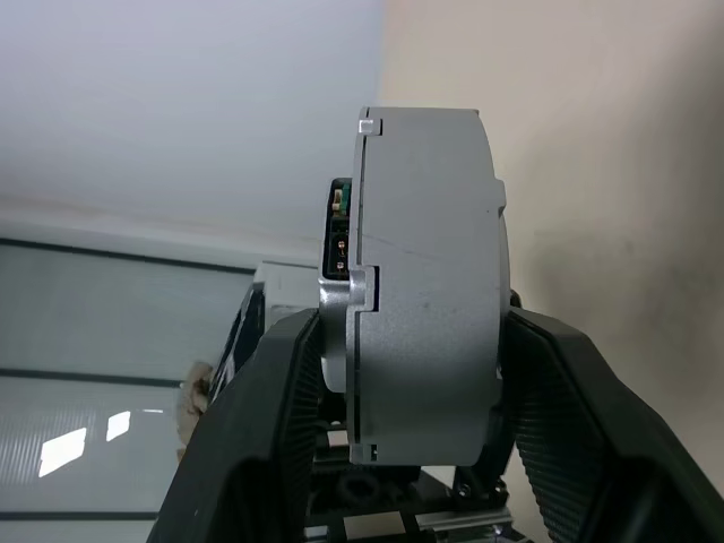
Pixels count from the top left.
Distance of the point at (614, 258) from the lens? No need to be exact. 18 cm
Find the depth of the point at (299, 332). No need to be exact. 8 cm
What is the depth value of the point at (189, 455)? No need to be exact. 6 cm
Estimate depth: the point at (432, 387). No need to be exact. 9 cm
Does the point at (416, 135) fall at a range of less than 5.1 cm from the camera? no
